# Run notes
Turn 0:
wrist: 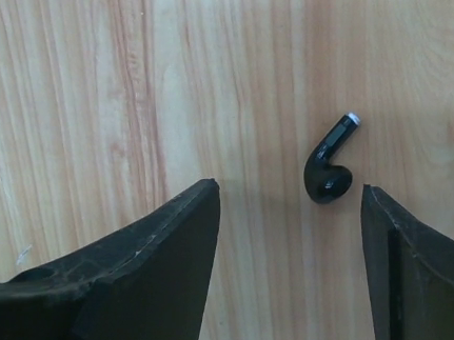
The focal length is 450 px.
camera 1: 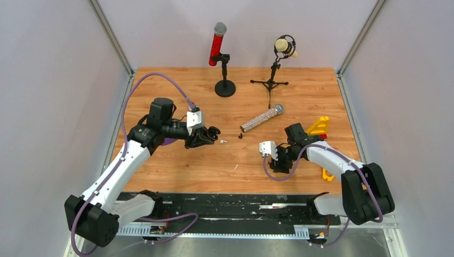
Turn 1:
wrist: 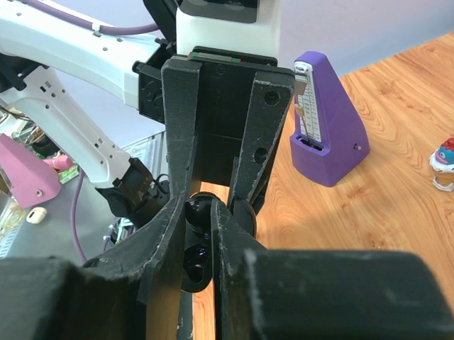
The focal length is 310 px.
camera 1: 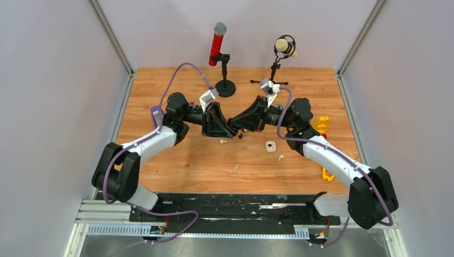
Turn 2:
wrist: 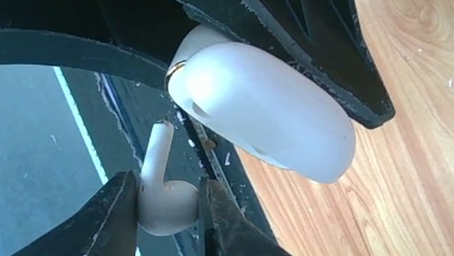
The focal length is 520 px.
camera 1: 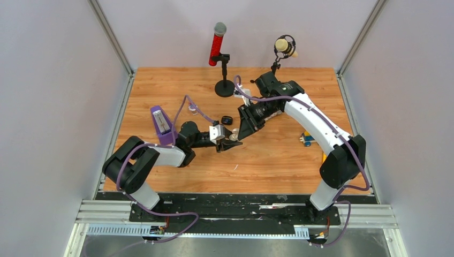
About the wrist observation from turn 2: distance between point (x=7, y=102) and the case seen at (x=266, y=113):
51.2 centimetres.
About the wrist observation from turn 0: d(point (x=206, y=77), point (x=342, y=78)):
4.5 centimetres.
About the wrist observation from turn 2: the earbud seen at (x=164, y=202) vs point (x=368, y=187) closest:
The earbud seen at (x=164, y=202).
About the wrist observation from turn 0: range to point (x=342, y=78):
14.5 centimetres.
